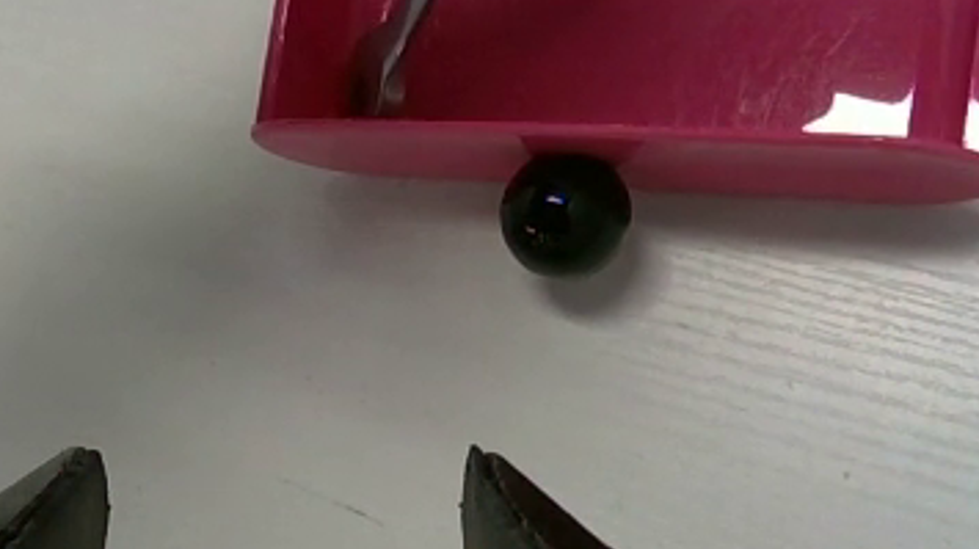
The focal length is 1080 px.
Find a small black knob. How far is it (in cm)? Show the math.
Position in the image: (563, 211)
Edges: (503, 215), (630, 215)
Size in the image = 630 - 503 = 127 px
Physical size ≈ 2.9 cm
Distance from the camera = focal length × physical size / size in the image = 1080 × 2.9 / 127 = 24.7 cm
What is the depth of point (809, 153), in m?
0.217
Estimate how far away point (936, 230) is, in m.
0.236
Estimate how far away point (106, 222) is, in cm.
36.2
